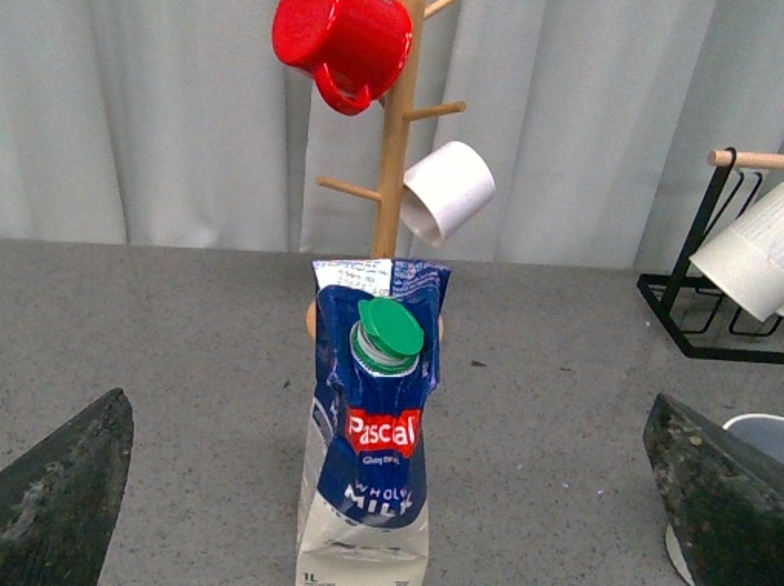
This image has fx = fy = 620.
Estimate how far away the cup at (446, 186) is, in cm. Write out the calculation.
Real size ~ 8.9 cm
Edge pixels: (407, 224), (480, 155)
Apparent size = sqrt((480 - 407)**2 + (224 - 155)**2) = 100 px
Depth = focal length * real size / apparent size = 620 * 8.9 / 100 = 55.2 cm
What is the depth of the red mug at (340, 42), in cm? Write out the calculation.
Real size ~ 9.0 cm
Edge pixels: (278, 11), (399, 71)
Apparent size = sqrt((399 - 278)**2 + (71 - 11)**2) = 135 px
Depth = focal length * real size / apparent size = 620 * 9.0 / 135 = 41.3 cm
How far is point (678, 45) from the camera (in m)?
0.576
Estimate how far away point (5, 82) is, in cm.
59.9
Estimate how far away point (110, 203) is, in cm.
67.6
